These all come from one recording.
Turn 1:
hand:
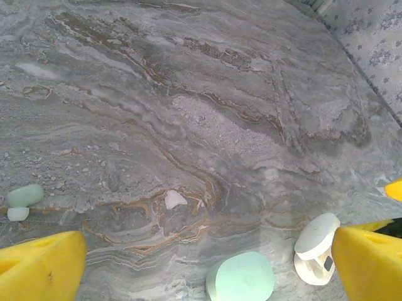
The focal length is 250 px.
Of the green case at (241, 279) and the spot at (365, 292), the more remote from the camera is the green case at (241, 279).
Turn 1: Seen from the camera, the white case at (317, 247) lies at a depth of 8.8 inches.
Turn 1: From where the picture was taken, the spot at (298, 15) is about 23.9 inches away.
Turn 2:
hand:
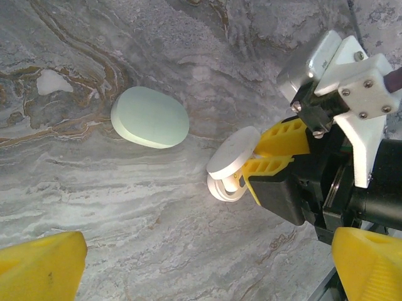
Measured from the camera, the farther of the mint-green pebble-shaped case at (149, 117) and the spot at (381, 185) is the mint-green pebble-shaped case at (149, 117).
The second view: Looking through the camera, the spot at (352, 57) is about 5.1 inches away.
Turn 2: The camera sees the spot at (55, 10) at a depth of 7.0 inches.
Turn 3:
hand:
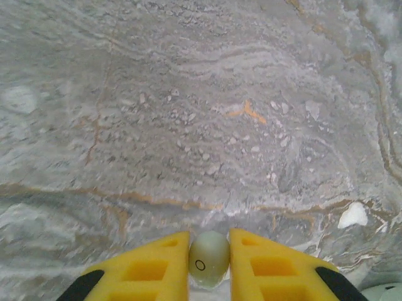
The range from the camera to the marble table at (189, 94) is 4.1 inches.
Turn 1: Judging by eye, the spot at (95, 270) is 7.1 inches from the camera.
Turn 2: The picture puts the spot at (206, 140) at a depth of 9.5 inches.
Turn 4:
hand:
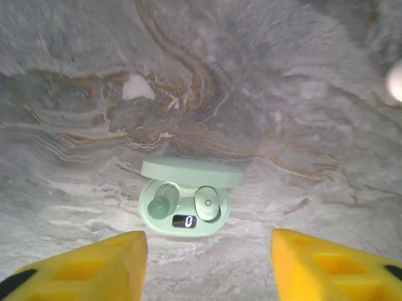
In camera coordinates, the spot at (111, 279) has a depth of 2.4 inches.
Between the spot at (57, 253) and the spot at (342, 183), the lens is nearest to the spot at (57, 253).
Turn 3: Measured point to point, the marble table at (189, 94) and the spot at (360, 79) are 3.4 inches apart.
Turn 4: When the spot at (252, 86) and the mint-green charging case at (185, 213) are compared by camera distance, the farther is the spot at (252, 86).
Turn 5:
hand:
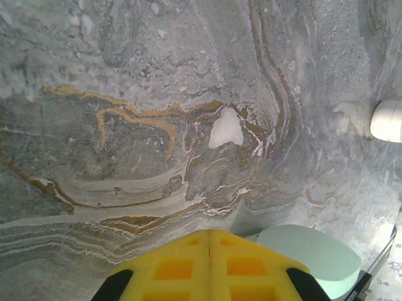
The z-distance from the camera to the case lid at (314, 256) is 4.3 inches.
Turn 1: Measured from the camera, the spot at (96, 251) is 7.3 inches away.
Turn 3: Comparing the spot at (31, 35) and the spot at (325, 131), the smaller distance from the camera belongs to the spot at (31, 35).
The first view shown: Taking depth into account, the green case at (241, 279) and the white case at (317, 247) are 3.1 inches apart.
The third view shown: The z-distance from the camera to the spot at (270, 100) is 4.5 inches.
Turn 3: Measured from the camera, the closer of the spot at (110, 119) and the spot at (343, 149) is the spot at (110, 119).
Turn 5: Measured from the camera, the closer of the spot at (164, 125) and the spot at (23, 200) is the spot at (23, 200).
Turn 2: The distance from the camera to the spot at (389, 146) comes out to 5.8 inches.
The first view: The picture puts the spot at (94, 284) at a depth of 6.9 inches.
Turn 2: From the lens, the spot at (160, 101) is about 7.4 inches away.
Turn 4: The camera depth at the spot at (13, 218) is 6.2 inches.
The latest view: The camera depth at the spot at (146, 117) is 3.2 inches.
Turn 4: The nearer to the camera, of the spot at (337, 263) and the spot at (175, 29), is the spot at (337, 263).
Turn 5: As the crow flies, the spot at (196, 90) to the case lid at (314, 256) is 3.5 inches.
